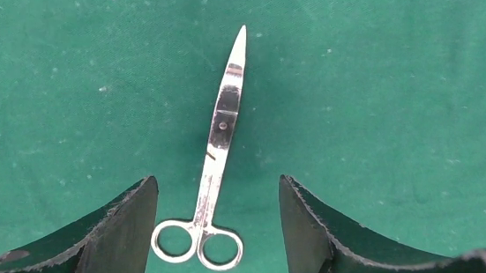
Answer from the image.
Measure how far the steel scissors seen at (201, 230) is from the gripper's fingertips.
=> around 56 millimetres
